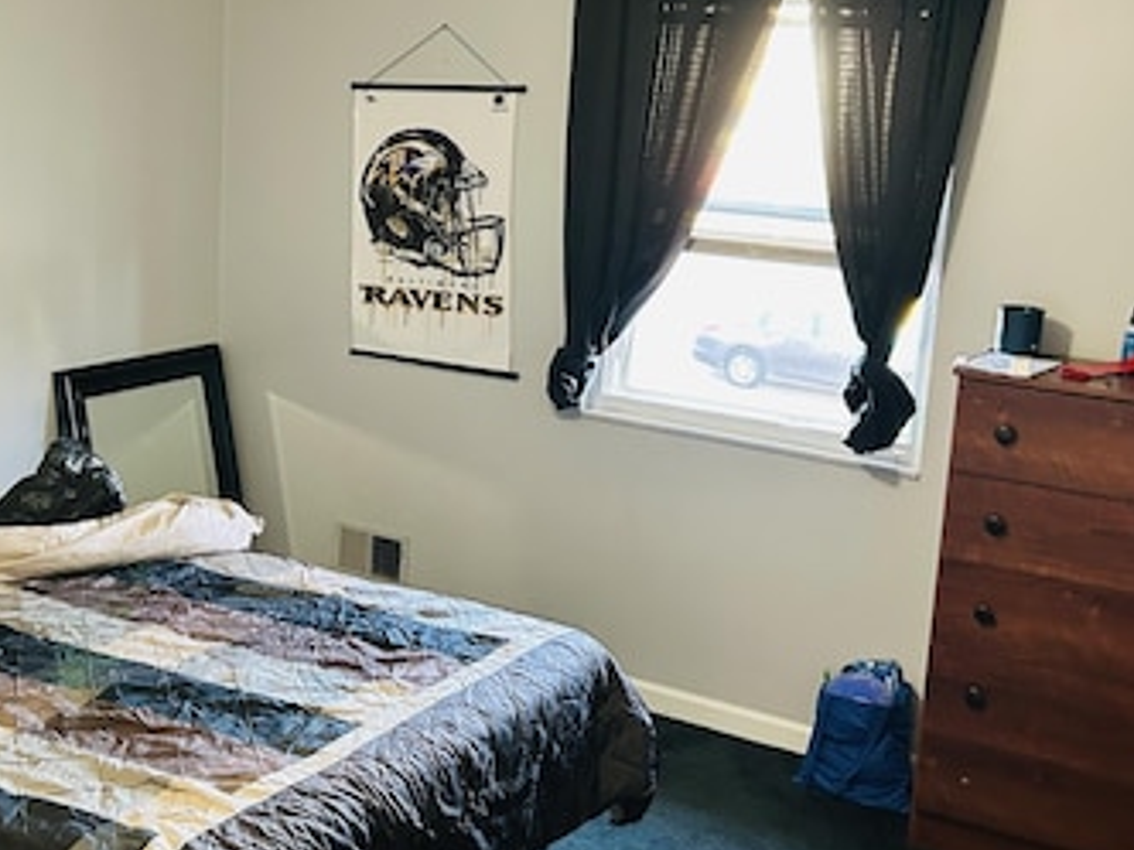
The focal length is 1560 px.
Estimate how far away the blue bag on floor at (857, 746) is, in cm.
374.2
